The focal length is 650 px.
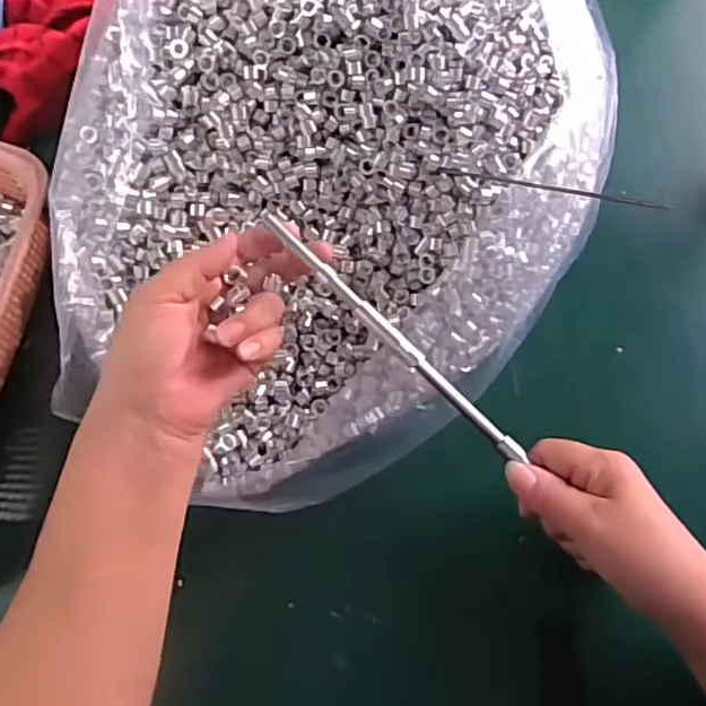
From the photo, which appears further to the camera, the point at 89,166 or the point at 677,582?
the point at 89,166

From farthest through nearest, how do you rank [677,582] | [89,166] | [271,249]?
[89,166] → [271,249] → [677,582]

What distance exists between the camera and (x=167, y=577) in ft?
1.314

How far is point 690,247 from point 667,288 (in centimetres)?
4.3

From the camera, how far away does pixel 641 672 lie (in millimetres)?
416

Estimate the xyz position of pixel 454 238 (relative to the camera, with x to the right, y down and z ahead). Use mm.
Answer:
(73, -81, 440)

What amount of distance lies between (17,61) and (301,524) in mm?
412

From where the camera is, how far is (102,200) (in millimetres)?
452

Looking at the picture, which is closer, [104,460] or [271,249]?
[104,460]

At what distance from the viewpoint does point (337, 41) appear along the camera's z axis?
0.427m

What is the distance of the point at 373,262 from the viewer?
45.6 cm

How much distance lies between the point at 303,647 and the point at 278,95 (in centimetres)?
36.6

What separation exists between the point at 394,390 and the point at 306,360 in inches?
2.71

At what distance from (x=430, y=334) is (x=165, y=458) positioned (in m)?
0.180

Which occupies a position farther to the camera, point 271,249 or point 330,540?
point 330,540

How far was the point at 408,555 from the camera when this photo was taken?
0.450 meters

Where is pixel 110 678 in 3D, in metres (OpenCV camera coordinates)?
(-0.122, 0.164, 0.378)

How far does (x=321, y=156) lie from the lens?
451 mm

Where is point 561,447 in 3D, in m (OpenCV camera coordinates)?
(0.128, 0.055, 0.391)

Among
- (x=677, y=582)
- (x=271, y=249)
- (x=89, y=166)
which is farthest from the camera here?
(x=89, y=166)

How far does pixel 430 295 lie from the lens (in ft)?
1.452

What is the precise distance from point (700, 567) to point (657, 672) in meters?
0.102

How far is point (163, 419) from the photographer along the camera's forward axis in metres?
0.370
